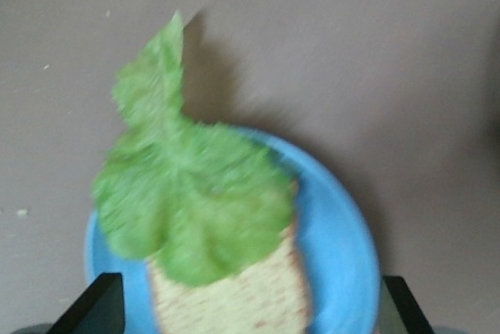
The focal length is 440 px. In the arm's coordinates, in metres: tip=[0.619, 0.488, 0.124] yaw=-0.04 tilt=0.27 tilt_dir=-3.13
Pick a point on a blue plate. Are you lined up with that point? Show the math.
Blue plate: at (334, 238)
Going straight down, the gripper lands at: (313, 200)
Error right in the picture: about 0.012 m
Error up in the picture: about -0.025 m
Picture right, in the arm's axes = (cos(yaw), sin(yaw)) = (cos(-0.04), sin(-0.04)) = (0.999, -0.040)
Picture up, in the arm's axes = (-sin(yaw), cos(yaw)) = (0.040, 0.999)
Move = error right * picture right + error up * picture up = 0.012 * (0.999, -0.040) + (-0.025) * (0.040, 0.999) = (0.011, -0.025) m
Goal = tip + move = (0.619, 0.488) + (0.011, -0.025) = (0.630, 0.463) m
Length of the move = sqrt(0.011^2 + (-0.025)^2) = 0.027 m
Lined up (within 0.02 m)? 0.027 >= 0.02, so no
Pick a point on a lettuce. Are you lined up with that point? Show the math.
Lettuce: at (196, 197)
Going straight down, the gripper lands at: (313, 200)
Error right in the picture: about -0.068 m
Error up in the picture: about 0.003 m
Picture right, in the arm's axes = (cos(yaw), sin(yaw)) = (cos(-0.04), sin(-0.04)) = (0.999, -0.040)
Picture up, in the arm's axes = (-sin(yaw), cos(yaw)) = (0.040, 0.999)
Move = error right * picture right + error up * picture up = -0.068 * (0.999, -0.040) + 0.003 * (0.040, 0.999) = (-0.068, 0.006) m
Goal = tip + move = (0.619, 0.488) + (-0.068, 0.006) = (0.551, 0.494) m
Length of the move = sqrt((-0.068)^2 + 0.006^2) = 0.068 m
Lined up (within 0.02 m)? 0.068 >= 0.02, so no
